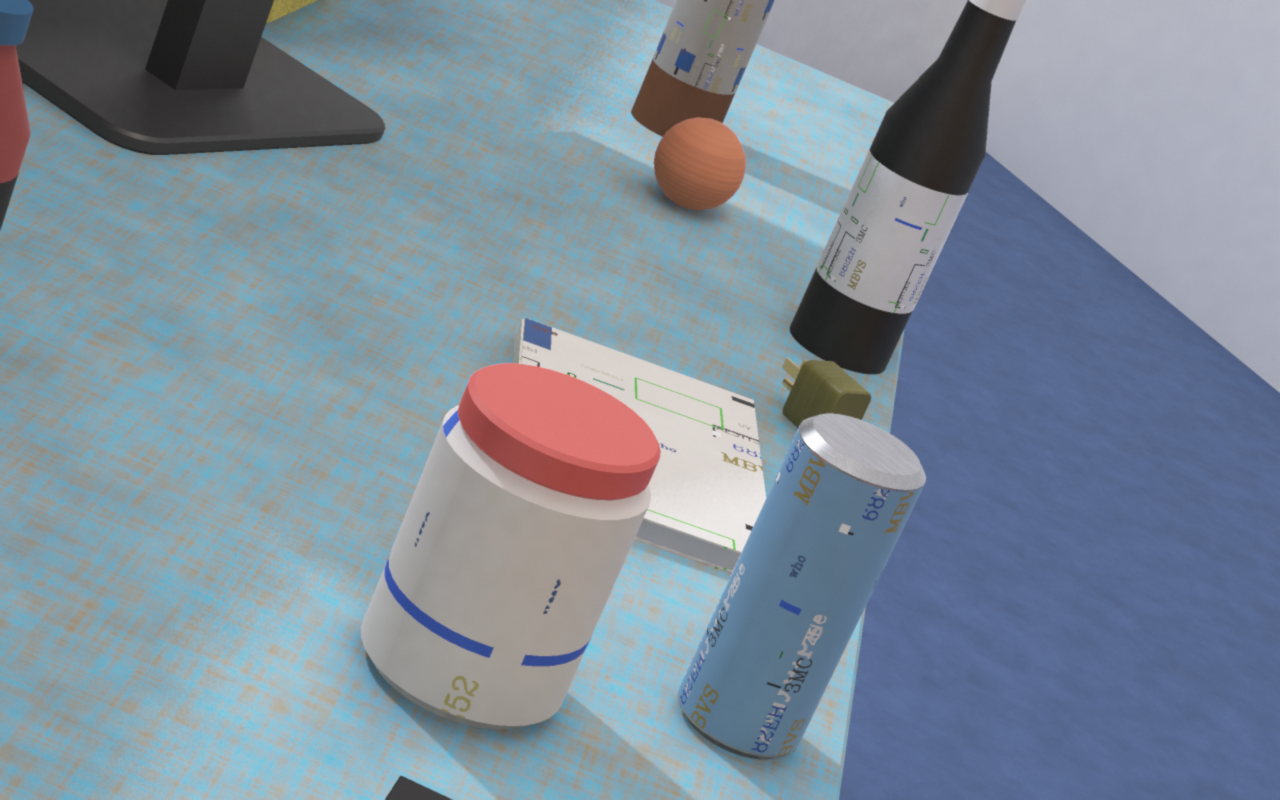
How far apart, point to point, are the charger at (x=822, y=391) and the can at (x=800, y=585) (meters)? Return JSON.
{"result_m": 0.36}
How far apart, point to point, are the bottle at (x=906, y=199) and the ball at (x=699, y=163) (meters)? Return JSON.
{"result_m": 0.19}
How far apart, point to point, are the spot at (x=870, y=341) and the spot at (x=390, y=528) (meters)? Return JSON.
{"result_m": 0.45}
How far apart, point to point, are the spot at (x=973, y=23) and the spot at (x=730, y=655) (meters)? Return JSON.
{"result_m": 0.52}
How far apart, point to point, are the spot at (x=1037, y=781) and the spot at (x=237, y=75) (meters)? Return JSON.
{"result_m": 1.80}
